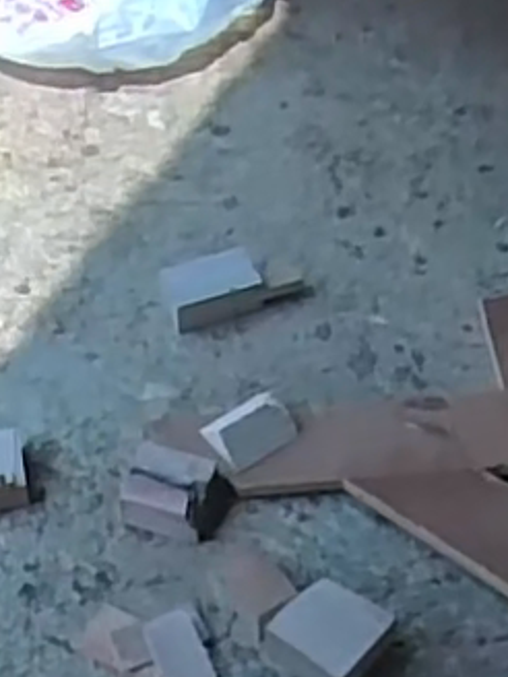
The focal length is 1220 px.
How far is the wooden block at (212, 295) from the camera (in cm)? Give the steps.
Endpoints: (166, 304), (259, 272)
Real size: about 7.0 cm
Size in pixels = sqrt((259 - 166)^2 + (304 - 272)^2) = 98 px
Depth = focal length * real size / size in pixels = 1220 * 7.0 / 98 = 87.1 cm
